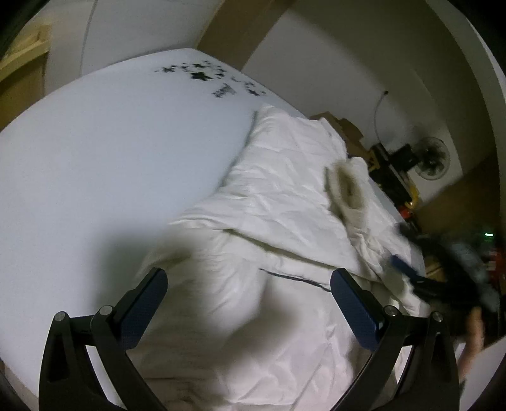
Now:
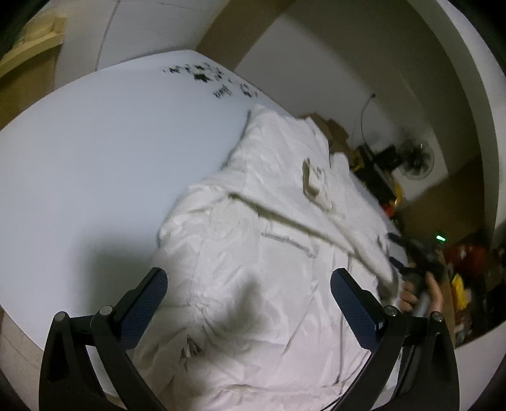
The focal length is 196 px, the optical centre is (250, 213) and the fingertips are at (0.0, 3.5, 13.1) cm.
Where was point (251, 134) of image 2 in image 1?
[257, 140]
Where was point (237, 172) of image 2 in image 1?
[236, 197]
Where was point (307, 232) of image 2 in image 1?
[325, 264]
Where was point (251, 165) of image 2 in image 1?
[255, 184]
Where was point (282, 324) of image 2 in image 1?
[288, 384]
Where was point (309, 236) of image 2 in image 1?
[327, 269]
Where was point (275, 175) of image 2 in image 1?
[286, 195]
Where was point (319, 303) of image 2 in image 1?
[335, 349]
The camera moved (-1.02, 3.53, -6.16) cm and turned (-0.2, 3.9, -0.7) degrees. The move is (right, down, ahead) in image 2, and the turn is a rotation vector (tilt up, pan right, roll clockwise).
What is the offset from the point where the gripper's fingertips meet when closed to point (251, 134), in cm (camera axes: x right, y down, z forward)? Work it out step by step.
In image 1: (257, 140)
Lens distortion: small
Corrected for the turn = (257, 140) rotated by (0.2, -3.9, 0.7) degrees = (245, 139)
Shift in x = 245 - 251 = -6 px, too small to triangulate
Estimated depth ≈ 32.7 cm
Right of the camera ≈ 0.3 cm
Down from the camera ≈ -13.9 cm
From the fingertips = (right, down, depth) - fingertips = (0.3, -13.9, 32.7) - (0.0, 3.5, 13.1) = (0.3, -17.4, 19.6) cm
Is that point where the fingertips would close? no
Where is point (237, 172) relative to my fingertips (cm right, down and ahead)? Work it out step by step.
In image 1: (236, 197)
Lens distortion: small
Corrected for the turn = (236, 197) rotated by (0.2, -3.9, 0.7) degrees = (223, 196)
Shift in y = 196 - 172 = 24 px
Pixels from centre = 196 - 213 = -17 px
Depth = (focal length × move down - pixels from centre × move ahead) / shift = (196 × 3.53 - (-17) × (-6.16)) / 24 = (691.88 - 104.72) / 24 = 587.16 / 24 = 24.5 cm
Right of the camera = (x - centre x) × depth / focal length = (237 - 250) × 24.5 / 196 = -1.6 cm
Down from the camera = (y - centre y) × depth / focal length = (172 - 213) × 24.5 / 196 = -5.1 cm
From the fingertips = (right, down, depth) - fingertips = (-1.6, -5.1, 24.5) - (0.0, 3.5, 13.1) = (-1.6, -8.6, 11.4) cm
Is that point where the fingertips would close? no
